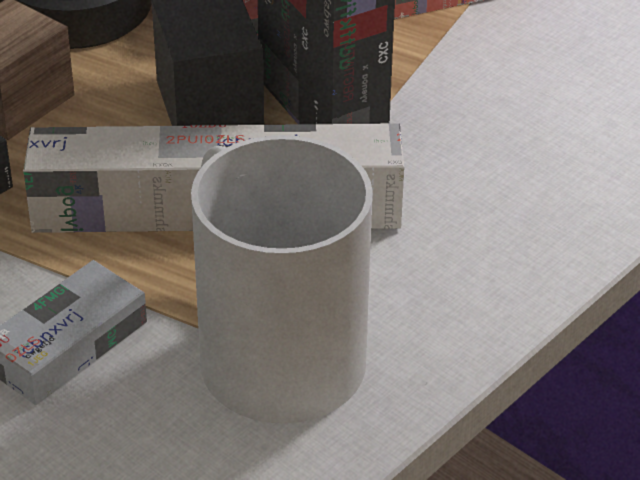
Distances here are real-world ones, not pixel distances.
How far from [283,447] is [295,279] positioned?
0.317ft

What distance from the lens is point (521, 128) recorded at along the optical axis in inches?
40.30

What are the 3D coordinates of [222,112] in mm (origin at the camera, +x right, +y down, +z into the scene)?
(-55, -72, 999)

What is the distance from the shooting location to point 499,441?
1935mm

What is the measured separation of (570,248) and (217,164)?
0.222 meters

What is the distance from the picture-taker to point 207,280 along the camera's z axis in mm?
813

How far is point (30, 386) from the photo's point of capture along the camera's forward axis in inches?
33.50

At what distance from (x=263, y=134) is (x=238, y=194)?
0.099 meters

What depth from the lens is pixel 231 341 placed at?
0.825 metres

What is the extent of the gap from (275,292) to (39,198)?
0.640ft

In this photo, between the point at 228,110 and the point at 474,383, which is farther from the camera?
the point at 228,110

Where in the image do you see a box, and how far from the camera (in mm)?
(68, 330), 866 mm

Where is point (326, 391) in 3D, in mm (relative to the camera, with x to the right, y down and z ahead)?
(3, 73, 845)

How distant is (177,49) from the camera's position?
975 mm

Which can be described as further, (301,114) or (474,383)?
(301,114)

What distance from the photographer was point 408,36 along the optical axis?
3.568 ft

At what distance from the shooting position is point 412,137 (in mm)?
1017

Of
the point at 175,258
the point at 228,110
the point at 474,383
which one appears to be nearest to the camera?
the point at 474,383
